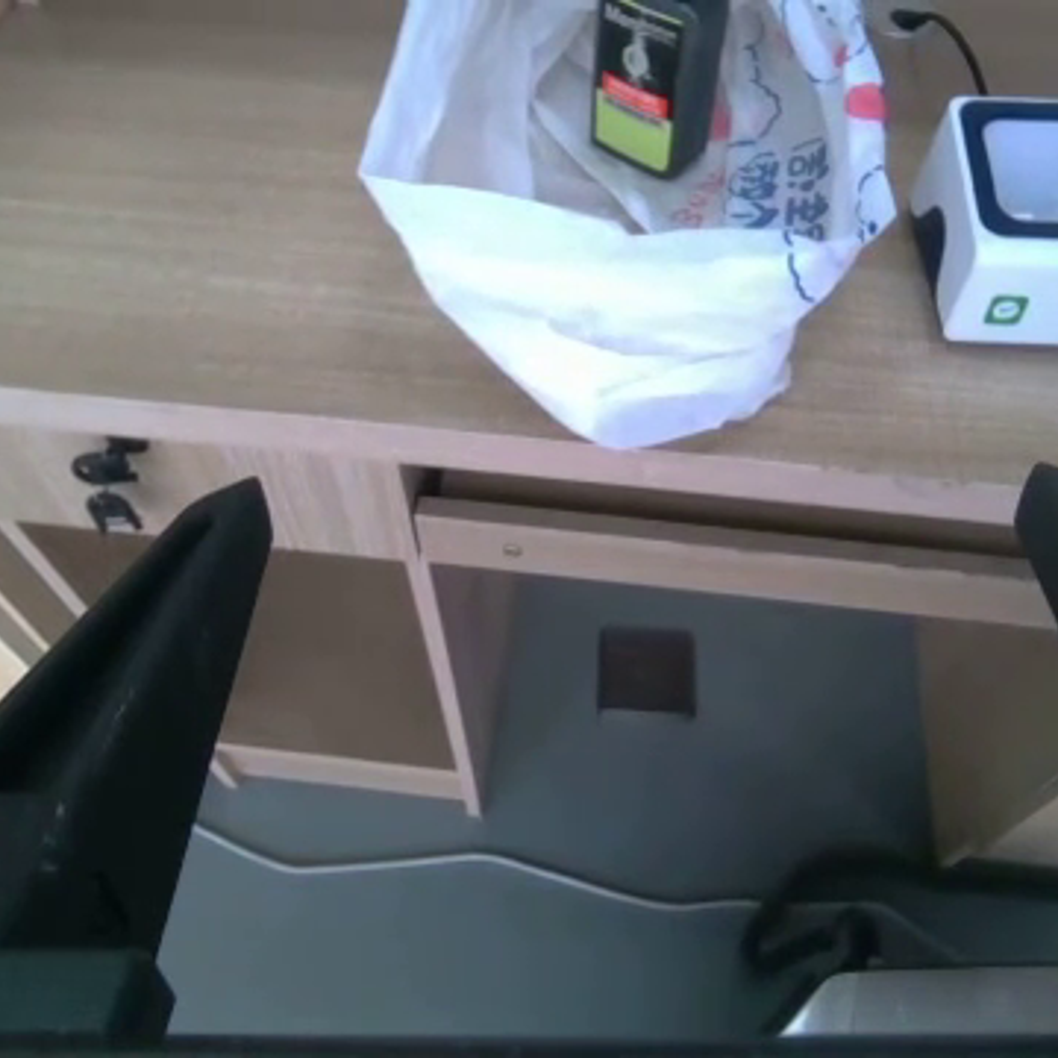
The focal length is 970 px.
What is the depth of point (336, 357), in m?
0.47
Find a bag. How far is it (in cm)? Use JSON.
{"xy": [624, 280], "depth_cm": 40.6}
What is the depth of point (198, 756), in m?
0.11
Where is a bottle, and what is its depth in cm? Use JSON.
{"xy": [656, 74], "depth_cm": 49.9}
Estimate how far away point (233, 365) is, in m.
0.47
